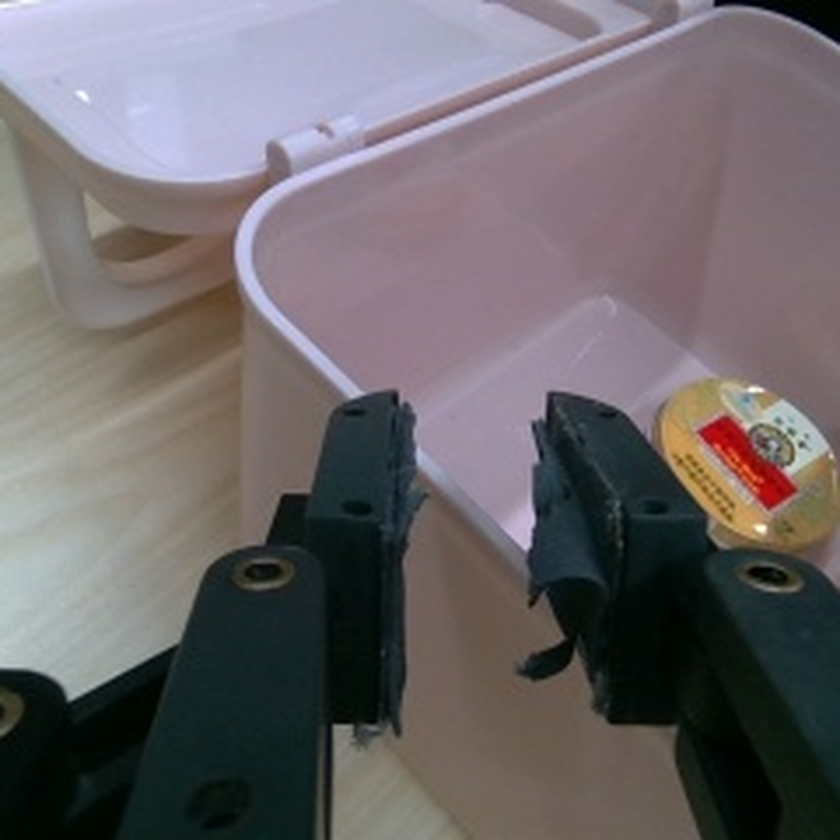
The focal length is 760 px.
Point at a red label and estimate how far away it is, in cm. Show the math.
Location: (761, 477)
Edges: (712, 423), (783, 500)
Size in the image = √((783 - 712)² + (500 - 423)²) = 105 px
Real size ≈ 3.5 cm
Depth = focal length · real size / size in the image = 760 · 3.5 / 105 = 25.3 cm
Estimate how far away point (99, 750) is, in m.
0.07
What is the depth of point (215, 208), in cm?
16.8
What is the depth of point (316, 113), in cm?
22.3
